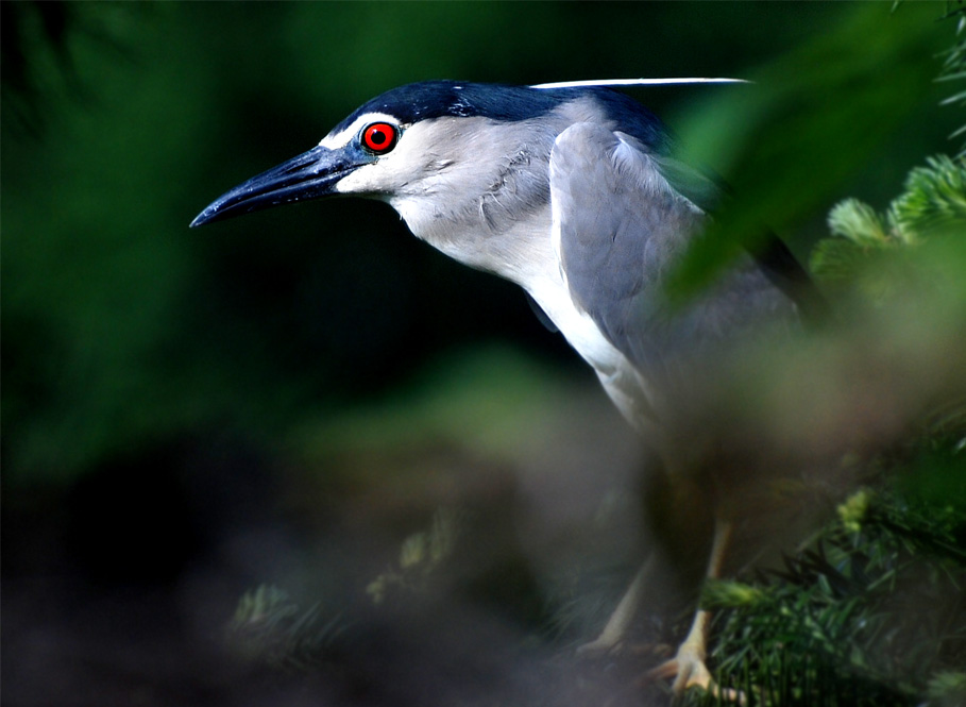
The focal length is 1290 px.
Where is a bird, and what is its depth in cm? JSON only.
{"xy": [561, 245], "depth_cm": 58.8}
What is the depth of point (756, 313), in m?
0.629
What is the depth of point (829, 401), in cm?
50.7
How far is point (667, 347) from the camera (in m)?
0.613
